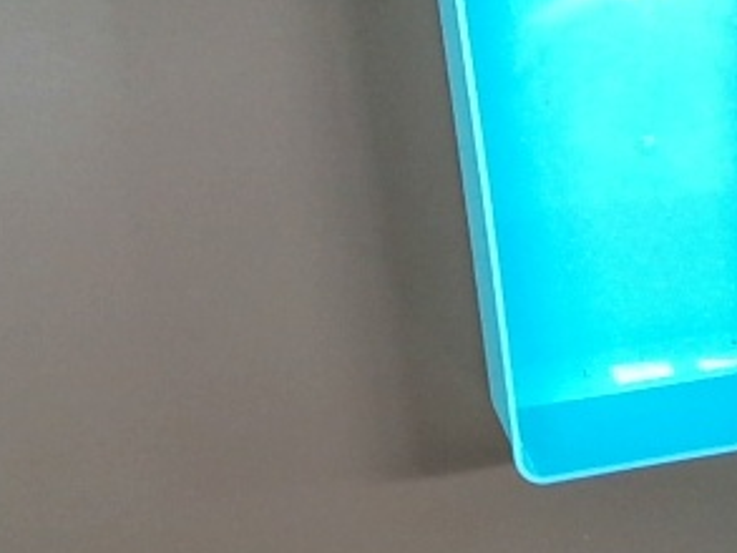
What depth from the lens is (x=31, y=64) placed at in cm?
56.7

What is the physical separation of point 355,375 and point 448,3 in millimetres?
228

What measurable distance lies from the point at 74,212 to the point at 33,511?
194 mm

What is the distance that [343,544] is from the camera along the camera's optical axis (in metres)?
0.62

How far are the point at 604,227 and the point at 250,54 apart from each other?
24.1 centimetres

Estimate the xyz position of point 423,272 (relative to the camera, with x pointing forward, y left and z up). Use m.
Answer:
(0.606, -0.033, 0.002)

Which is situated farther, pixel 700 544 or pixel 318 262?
pixel 700 544

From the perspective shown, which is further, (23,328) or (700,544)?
(700,544)

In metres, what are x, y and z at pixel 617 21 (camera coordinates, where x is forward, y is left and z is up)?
(0.598, -0.147, 0.152)

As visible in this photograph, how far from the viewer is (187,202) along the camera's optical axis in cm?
58.7

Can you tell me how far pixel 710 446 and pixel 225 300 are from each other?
0.943ft

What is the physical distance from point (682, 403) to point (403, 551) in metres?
0.20

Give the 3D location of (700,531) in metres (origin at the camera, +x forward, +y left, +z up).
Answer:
(0.645, -0.213, -0.165)

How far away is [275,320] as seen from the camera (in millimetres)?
601

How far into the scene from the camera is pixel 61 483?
602 millimetres

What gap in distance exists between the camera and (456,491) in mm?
627

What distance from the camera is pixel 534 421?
60.4 cm

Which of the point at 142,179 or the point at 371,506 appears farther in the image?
the point at 371,506

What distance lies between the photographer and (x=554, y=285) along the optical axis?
0.62 meters

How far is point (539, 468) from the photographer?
0.54m

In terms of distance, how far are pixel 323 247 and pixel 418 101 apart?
105 mm
